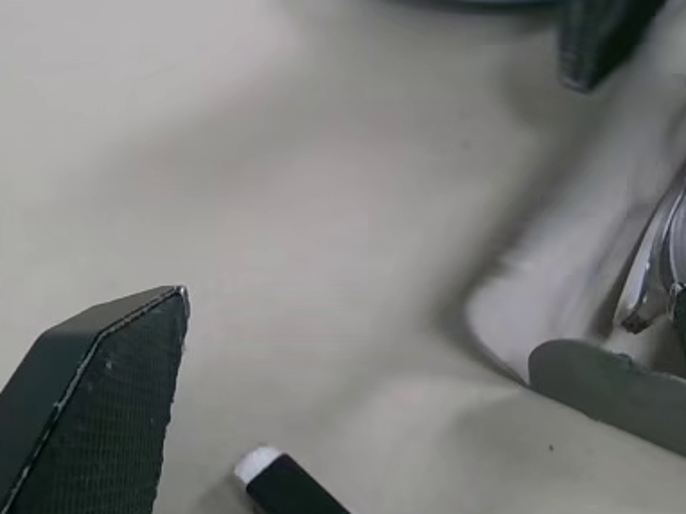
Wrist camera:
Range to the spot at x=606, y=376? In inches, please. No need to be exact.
6 inches

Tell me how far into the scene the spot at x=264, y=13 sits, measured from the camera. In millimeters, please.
332 millimeters

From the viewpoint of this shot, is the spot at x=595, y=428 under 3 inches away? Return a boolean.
False

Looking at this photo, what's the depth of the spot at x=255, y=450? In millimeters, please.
166 millimeters

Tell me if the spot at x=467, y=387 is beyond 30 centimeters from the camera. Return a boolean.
False

